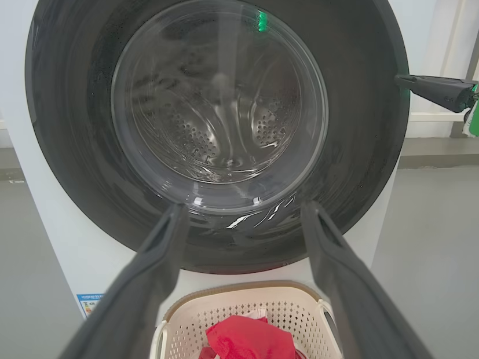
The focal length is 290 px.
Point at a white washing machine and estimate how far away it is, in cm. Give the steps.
Pixel: (204, 69)
Edge pixels: (10, 136), (402, 136)
Size in the image = 402 − 10 = 392 px
Real size ≈ 51.4 cm
Depth = focal length × real size ÷ size in the image = 290 × 51.4 ÷ 392 = 38.0 cm
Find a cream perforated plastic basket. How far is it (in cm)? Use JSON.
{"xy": [299, 310], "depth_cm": 52.8}
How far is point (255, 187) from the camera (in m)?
0.459
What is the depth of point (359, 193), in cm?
40.6
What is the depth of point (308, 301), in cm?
51.1
